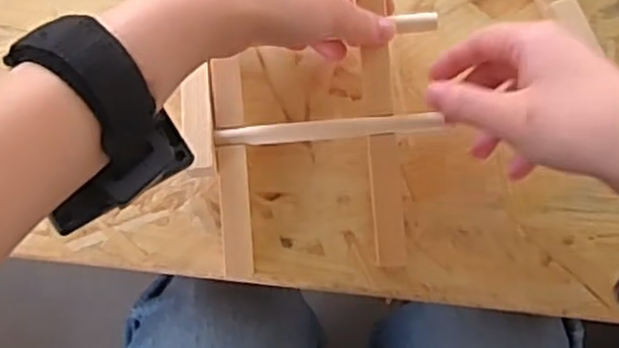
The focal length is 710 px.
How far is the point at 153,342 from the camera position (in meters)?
0.467

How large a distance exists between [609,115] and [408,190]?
5.24 inches

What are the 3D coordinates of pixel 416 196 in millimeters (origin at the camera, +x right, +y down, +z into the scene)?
(60, 13, 403)

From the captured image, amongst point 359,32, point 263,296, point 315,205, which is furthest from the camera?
point 263,296

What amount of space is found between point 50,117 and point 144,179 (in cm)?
7.2

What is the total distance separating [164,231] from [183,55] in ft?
0.450

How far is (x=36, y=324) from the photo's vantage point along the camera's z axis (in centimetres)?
88.3

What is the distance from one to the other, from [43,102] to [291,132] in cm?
16.1

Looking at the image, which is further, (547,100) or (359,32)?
(359,32)

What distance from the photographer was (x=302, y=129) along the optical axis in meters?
0.382

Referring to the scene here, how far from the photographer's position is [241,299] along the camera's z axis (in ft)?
1.492

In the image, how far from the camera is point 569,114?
0.988 feet

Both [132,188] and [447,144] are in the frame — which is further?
[447,144]

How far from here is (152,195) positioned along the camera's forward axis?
0.396 meters

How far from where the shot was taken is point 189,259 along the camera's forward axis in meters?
0.387

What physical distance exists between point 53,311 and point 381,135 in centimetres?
64.7

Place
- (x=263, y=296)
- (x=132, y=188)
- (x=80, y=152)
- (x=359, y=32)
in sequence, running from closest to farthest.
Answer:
(x=80, y=152)
(x=132, y=188)
(x=359, y=32)
(x=263, y=296)

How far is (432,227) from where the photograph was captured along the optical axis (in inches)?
15.70

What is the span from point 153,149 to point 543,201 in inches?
8.76

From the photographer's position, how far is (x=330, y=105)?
1.356 feet

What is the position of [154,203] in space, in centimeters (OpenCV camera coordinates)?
(-8.6, 1.7, 39.5)

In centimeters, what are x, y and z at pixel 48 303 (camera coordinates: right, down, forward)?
(-32.8, 16.3, 88.6)

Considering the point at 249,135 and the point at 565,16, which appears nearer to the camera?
the point at 249,135
